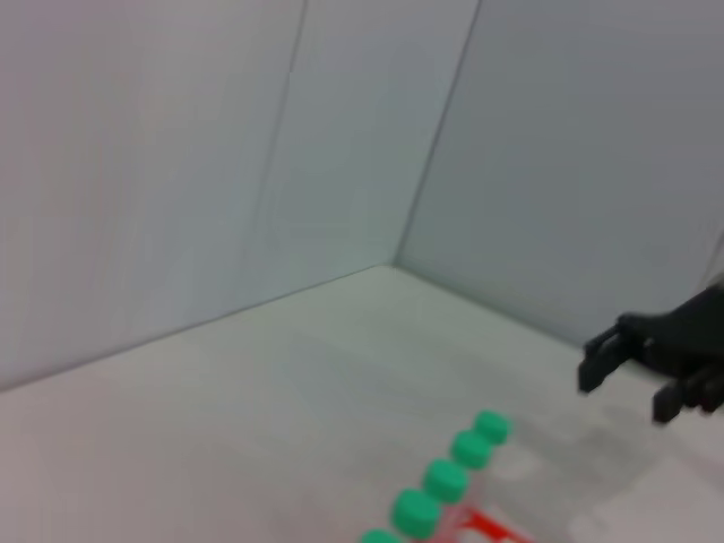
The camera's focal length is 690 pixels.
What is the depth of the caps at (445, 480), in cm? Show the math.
Physical size ≈ 2.0 cm
Opposite edges: (427, 470), (464, 491)
Size in pixels = √((464 - 427)² + (491 - 470)²) = 43 px
Depth = focal length · physical size / size in pixels = 690 · 2.0 / 43 = 32.1 cm
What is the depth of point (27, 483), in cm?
40.4
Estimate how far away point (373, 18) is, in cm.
70.0
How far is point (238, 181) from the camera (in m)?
0.62
